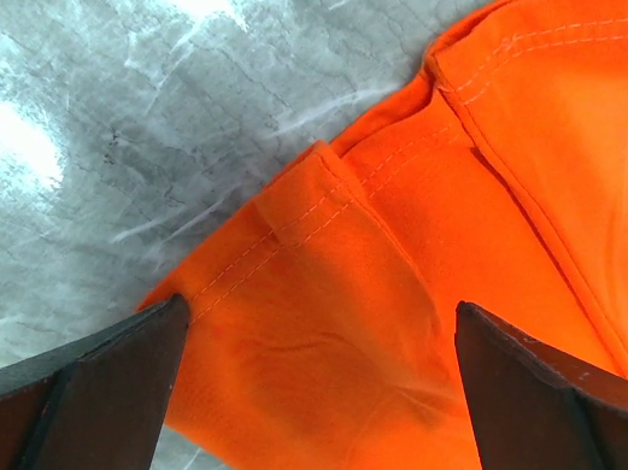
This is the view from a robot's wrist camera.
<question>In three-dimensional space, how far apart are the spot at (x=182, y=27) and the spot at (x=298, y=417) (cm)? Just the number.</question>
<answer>14</answer>
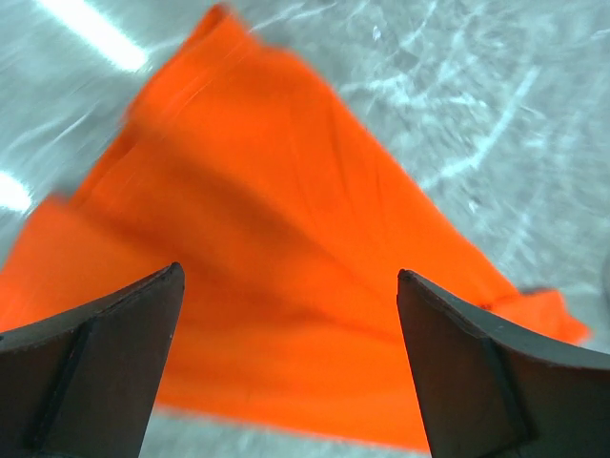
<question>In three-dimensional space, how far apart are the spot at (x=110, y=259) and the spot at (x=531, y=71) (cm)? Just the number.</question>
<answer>35</answer>
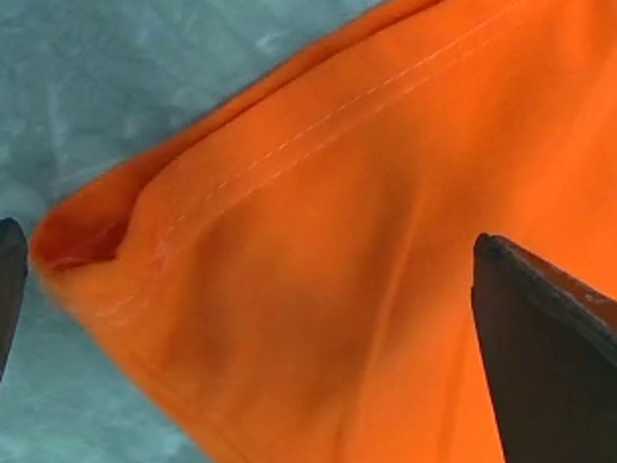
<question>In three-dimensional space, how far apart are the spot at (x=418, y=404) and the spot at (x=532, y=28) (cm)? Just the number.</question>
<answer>11</answer>
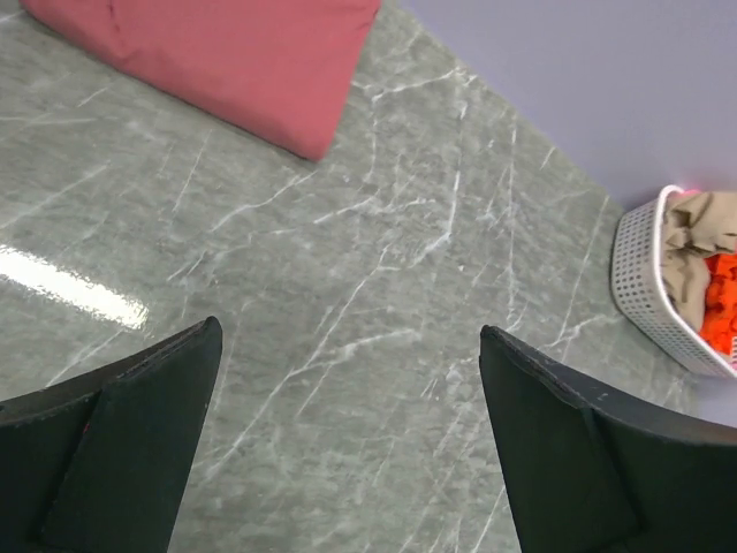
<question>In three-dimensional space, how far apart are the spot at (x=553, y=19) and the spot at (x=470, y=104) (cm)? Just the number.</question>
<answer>14</answer>
